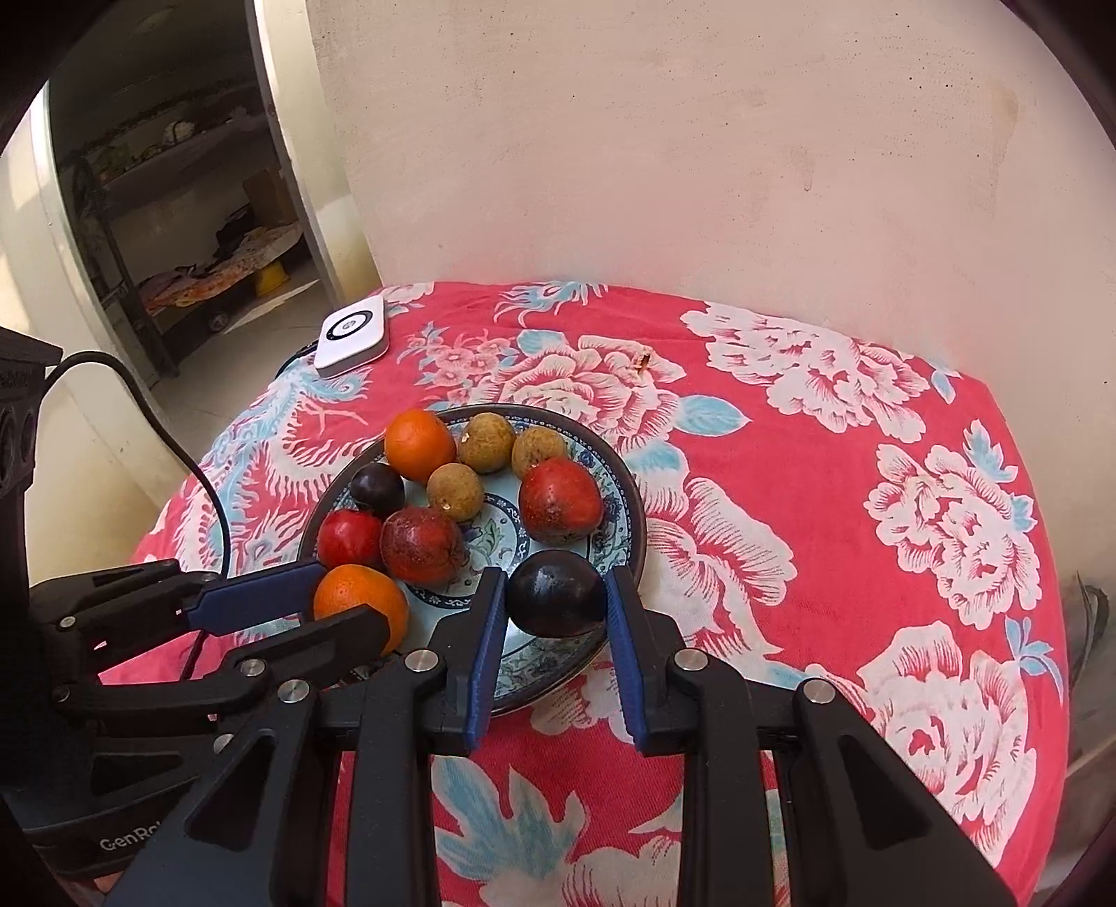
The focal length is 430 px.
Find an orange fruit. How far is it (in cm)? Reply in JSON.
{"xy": [350, 584], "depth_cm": 12.9}
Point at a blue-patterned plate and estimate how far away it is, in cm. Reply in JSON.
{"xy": [532, 665], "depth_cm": 13.4}
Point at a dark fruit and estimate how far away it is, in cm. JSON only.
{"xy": [556, 593], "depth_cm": 11.1}
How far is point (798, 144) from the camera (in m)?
0.174
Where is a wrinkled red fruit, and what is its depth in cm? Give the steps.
Position in the image: (559, 495)
Opposite edges: (541, 461), (575, 539)
Size in pixels = sqrt((575 - 541)^2 + (539 - 461)^2) = 85 px
Actual size ≈ 3.1 cm
Distance from the camera = focal length * actual size / size in pixels = 430 * 3.1 / 85 = 15.7 cm
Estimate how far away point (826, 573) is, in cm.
14.6
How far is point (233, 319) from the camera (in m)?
2.043
